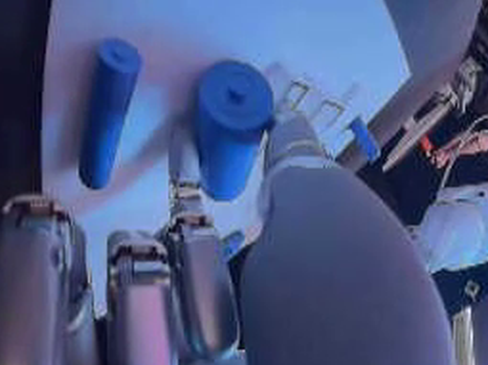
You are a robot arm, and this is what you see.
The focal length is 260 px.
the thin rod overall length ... 4.9 cm.
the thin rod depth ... 7.7 cm.
